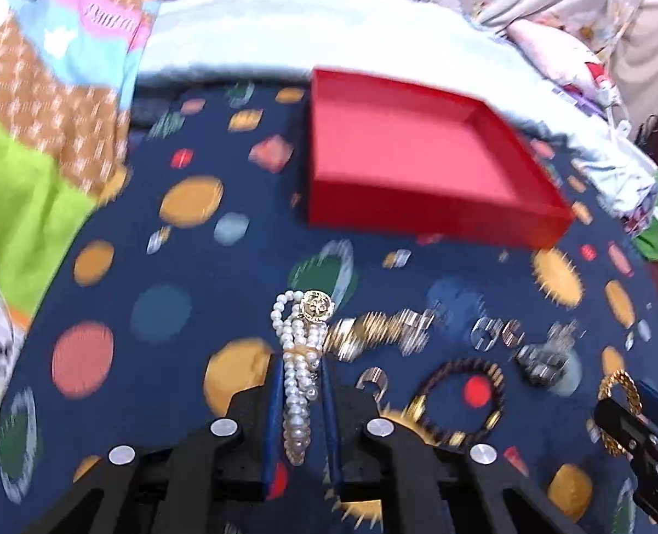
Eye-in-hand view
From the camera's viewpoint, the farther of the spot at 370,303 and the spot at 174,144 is the spot at 174,144.
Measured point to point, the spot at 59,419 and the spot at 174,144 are 11.0 inches apart.
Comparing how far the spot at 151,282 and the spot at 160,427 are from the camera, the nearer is the spot at 160,427.
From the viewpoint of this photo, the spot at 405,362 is 7.9 inches away.
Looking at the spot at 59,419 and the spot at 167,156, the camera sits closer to the spot at 59,419.
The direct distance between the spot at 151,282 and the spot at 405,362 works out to 6.9 inches.
